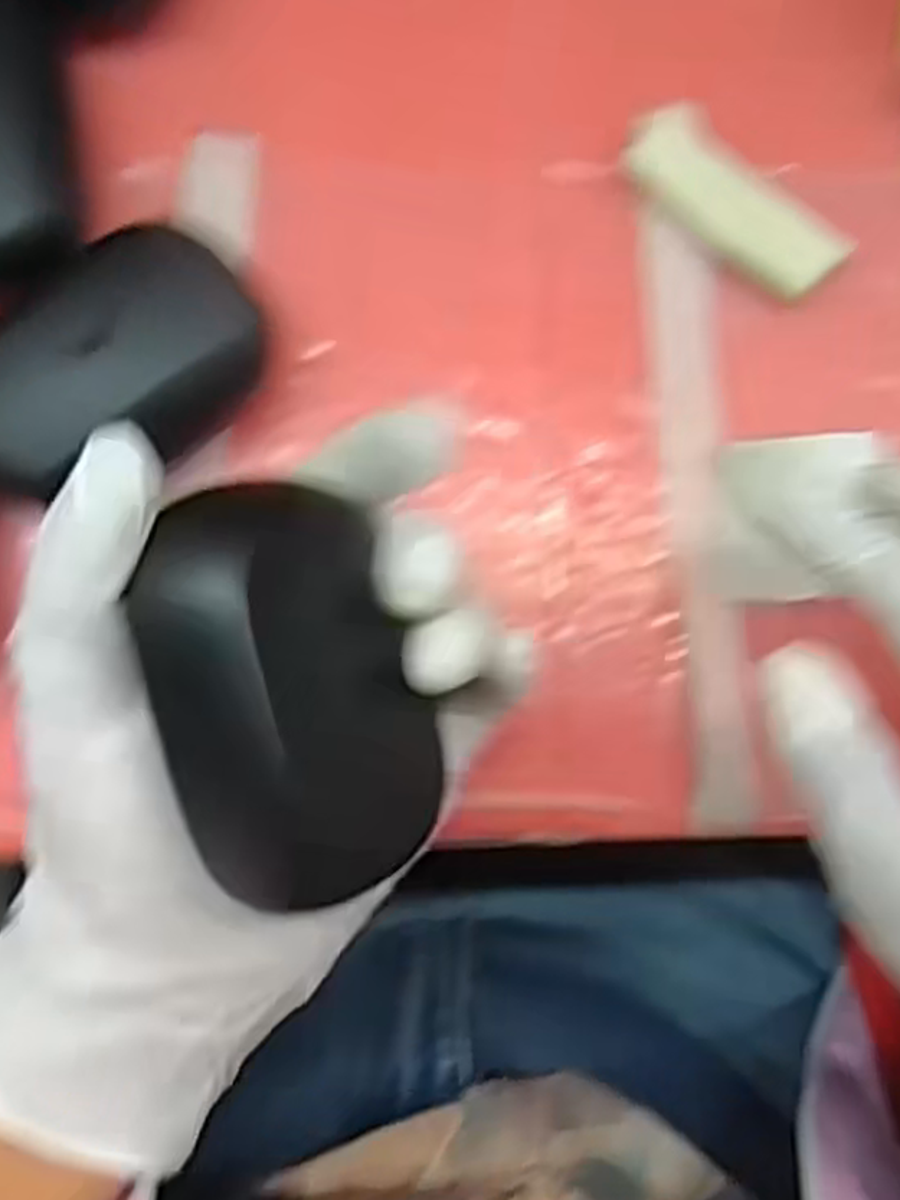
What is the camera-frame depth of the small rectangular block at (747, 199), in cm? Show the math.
Edge pixels: (637, 123), (824, 280)
Real size across the view ≈ 7.4 cm
Size in pixels = √((824 - 637)² + (280 - 123)²) = 244 px
Focal length ≈ 1010 px
Depth = focal length · real size / size in pixels = 1010 · 7.4 / 244 = 30.6 cm
